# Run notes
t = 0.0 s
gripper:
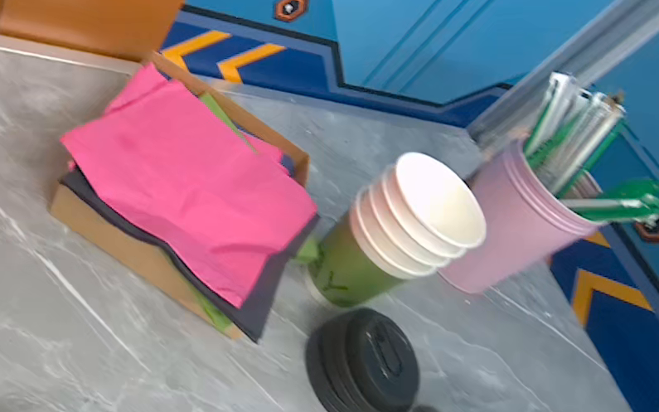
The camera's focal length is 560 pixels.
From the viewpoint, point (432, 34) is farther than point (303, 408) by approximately 27.7 centimeters.
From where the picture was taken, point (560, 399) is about 77.4 centimeters away.
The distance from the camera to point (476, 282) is 76.3 centimeters.
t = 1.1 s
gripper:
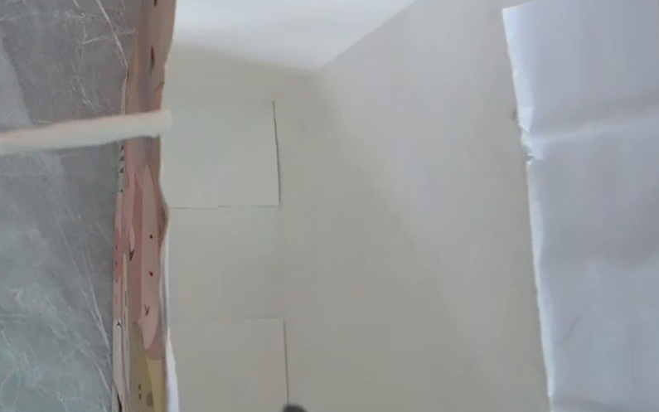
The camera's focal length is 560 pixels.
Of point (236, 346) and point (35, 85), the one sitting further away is point (236, 346).
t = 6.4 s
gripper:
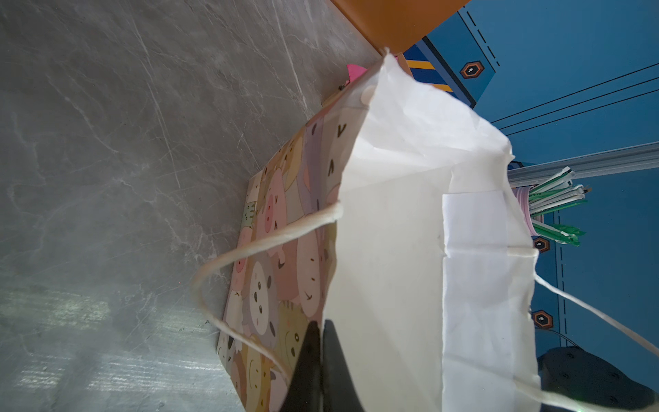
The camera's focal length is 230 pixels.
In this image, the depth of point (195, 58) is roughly 30.1 centimeters.
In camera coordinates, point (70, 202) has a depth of 22.5 centimeters.
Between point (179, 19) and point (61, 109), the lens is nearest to point (61, 109).
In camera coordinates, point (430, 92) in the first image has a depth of 93.3 centimeters.
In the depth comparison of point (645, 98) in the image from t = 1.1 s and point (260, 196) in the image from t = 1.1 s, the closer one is point (645, 98) in the image from t = 1.1 s.
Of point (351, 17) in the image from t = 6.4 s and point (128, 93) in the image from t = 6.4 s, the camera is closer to point (128, 93) in the image from t = 6.4 s.
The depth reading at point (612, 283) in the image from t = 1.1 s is 18.4 centimeters.
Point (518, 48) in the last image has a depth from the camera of 46.5 centimeters.
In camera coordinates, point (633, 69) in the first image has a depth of 91.7 centimeters.
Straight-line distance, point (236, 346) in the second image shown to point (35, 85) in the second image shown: 21.0 centimeters.
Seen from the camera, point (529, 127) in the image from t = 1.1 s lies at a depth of 20.0 centimeters.
